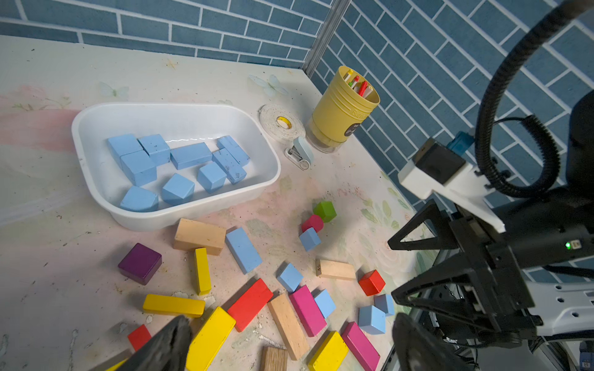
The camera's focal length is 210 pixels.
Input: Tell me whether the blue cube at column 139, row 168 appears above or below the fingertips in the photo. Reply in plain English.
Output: The blue cube at column 139, row 168 appears above the fingertips in the photo.
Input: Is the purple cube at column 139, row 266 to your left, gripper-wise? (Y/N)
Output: Y
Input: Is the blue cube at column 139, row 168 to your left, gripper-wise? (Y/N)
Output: Y
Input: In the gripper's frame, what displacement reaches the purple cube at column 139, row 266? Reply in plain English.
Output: Using the gripper's own axes, the move from the fingertips to the purple cube at column 139, row 266 is 0.163 m left, 0.074 m down and 0.108 m forward.
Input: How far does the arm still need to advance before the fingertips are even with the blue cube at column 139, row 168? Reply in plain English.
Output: Moving straight along its axis, the tool tip reaches the level of the blue cube at column 139, row 168 after 0.199 m.
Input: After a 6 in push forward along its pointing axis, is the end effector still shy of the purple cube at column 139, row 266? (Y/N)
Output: N
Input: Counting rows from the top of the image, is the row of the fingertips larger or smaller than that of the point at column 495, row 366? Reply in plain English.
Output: The row number is smaller for the fingertips.
